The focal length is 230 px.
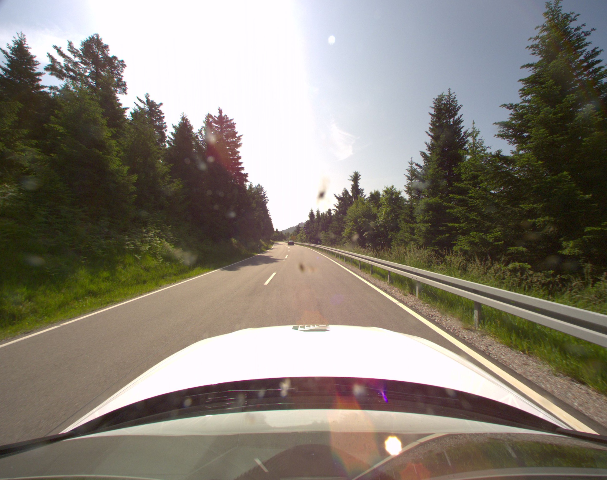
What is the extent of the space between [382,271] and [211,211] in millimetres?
19391

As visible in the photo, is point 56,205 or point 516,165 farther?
point 56,205

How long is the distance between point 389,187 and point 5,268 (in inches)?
1231

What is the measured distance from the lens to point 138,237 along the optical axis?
44.7 feet

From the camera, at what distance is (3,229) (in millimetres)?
7074

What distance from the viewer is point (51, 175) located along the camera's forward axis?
10.8m

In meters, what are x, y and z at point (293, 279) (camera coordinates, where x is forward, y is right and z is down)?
(8.93, -0.56, 1.56)

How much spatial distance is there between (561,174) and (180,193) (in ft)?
80.4

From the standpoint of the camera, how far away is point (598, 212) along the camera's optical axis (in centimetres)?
948

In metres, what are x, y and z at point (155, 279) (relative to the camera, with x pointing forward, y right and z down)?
(9.31, -6.26, 1.64)

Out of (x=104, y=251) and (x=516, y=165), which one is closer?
(x=516, y=165)

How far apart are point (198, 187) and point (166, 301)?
58.8ft

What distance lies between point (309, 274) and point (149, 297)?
5777 mm

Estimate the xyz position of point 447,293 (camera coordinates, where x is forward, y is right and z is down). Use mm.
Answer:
(4983, 3058, 1184)

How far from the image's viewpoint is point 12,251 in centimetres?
688

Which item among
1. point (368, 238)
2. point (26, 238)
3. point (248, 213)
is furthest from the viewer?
point (248, 213)

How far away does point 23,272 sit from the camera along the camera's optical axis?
21.9ft

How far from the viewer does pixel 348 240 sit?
3267 centimetres

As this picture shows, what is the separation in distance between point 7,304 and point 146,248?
6884mm

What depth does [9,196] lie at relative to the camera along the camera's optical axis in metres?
7.98

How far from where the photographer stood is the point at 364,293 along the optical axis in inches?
249

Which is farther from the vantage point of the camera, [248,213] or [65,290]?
[248,213]

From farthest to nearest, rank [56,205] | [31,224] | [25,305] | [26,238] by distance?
[56,205]
[31,224]
[26,238]
[25,305]
